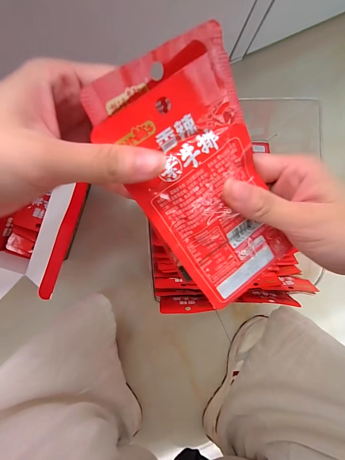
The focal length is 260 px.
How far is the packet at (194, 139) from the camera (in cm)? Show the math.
Endpoints: (130, 63), (250, 288)
Actual span ≈ 15.8 cm
Apparent span = √((250 − 130)² + (288 − 63)²) = 255 px
Depth = focal length × actual span ÷ apparent span = 260 × 15.8 ÷ 255 = 16.1 cm
